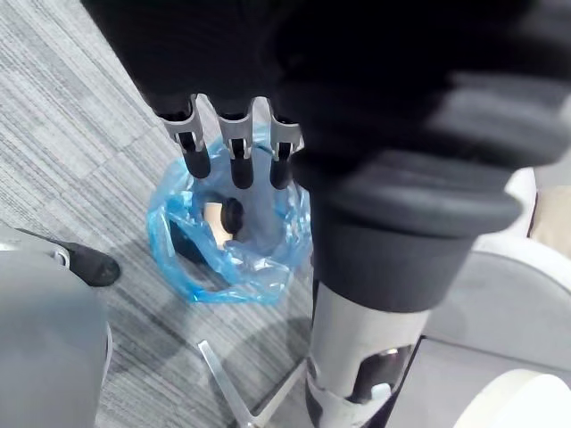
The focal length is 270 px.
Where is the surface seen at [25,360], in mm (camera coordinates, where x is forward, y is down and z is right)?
(145, 76, -145)

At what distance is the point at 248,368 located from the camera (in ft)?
2.195

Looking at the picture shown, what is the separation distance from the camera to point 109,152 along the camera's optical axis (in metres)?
0.525

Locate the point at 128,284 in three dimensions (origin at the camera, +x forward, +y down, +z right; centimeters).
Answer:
(53.7, 12.5, -32.6)

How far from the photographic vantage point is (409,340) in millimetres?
74

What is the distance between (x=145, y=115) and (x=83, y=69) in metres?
0.123

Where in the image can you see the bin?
(227,242)

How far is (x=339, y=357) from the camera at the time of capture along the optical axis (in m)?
0.076

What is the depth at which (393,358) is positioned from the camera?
76 mm

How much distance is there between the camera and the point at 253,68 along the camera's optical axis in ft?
0.236

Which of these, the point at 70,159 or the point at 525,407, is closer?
the point at 525,407

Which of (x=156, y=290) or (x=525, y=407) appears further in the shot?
(x=156, y=290)

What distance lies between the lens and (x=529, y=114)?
46mm

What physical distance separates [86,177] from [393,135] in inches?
24.11

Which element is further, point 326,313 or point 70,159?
point 70,159

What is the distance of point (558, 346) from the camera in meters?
0.584

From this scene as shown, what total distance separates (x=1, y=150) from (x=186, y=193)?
35.3 centimetres

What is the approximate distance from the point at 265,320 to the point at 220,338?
0.120 m
